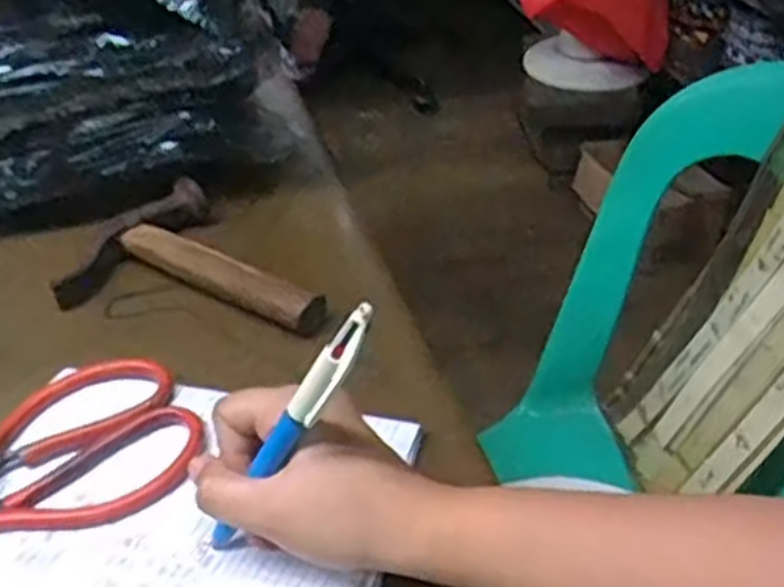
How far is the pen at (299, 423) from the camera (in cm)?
36.9
